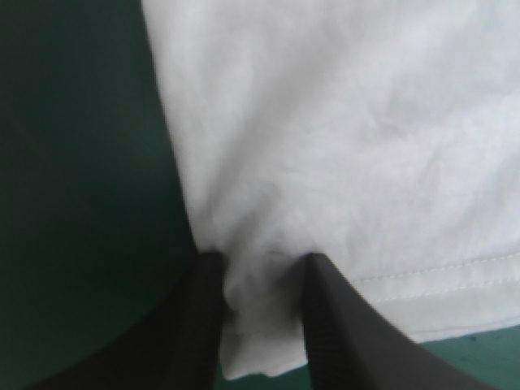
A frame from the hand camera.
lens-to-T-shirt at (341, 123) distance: 10.4 centimetres.
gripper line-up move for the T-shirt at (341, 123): Right 2.0 centimetres; up 4.9 centimetres.
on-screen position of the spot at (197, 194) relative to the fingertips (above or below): Above.
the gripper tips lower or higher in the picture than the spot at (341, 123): Lower.
